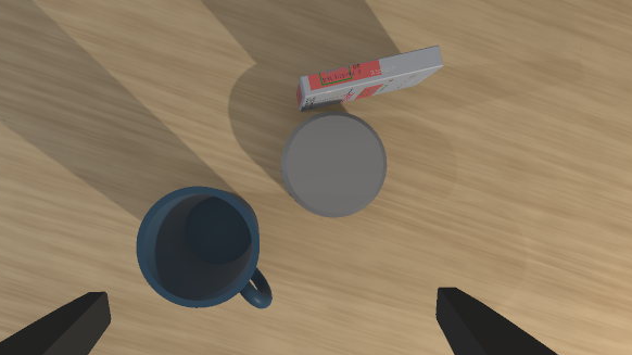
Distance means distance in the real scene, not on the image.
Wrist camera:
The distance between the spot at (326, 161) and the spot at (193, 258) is 13 cm.
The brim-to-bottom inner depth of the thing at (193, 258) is 10 cm.
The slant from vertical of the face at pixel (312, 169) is 90 degrees.
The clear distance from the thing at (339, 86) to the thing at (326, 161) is 1 cm.
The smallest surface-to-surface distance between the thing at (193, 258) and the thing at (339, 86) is 9 cm.
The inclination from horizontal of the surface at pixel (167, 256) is 87 degrees.
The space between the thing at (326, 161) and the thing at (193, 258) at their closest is 3 cm.
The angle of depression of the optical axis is 85 degrees.
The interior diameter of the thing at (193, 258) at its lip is 7 cm.
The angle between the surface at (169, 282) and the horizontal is 88 degrees.
